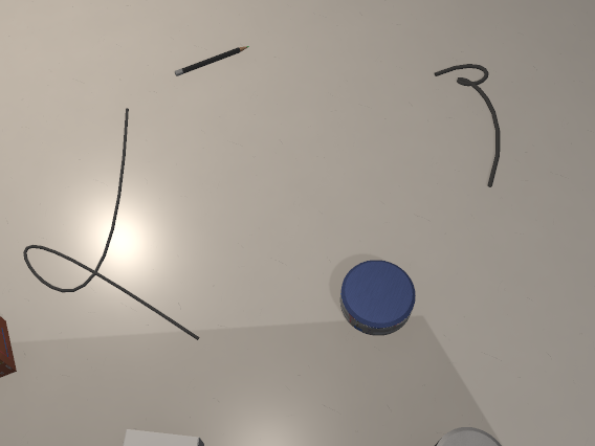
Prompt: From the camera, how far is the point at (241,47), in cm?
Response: 97.7cm

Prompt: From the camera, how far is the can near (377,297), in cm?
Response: 74.6cm

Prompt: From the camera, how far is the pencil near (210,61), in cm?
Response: 96.5cm

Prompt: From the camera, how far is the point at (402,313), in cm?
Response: 73.6cm

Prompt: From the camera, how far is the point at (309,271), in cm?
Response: 80.1cm

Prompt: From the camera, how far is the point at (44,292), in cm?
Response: 79.0cm

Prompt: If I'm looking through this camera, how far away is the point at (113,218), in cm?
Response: 83.6cm

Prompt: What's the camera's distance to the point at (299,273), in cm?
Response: 80.0cm

